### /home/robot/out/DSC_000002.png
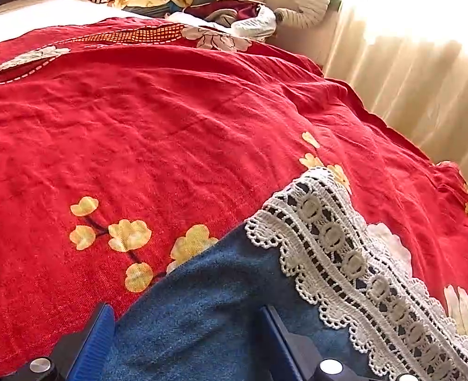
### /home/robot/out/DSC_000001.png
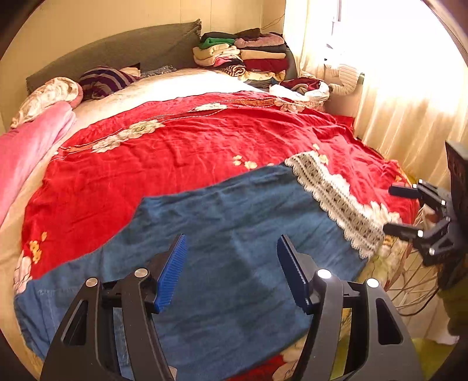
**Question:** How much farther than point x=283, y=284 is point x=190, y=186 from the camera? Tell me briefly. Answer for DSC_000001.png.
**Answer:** My estimate is 10.0 cm.

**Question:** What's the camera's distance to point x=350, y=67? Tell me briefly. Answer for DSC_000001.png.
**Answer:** Somewhere near 103.9 cm.

